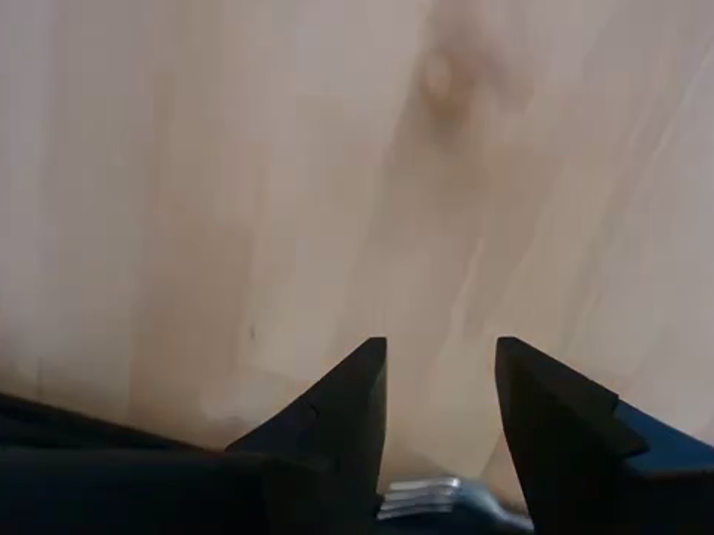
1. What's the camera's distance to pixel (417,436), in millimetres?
254
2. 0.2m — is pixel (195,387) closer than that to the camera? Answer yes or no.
no
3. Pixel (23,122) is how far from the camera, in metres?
0.215
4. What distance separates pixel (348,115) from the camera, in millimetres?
204
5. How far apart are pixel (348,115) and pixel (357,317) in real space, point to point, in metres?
0.093
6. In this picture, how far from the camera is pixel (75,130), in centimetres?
21.5
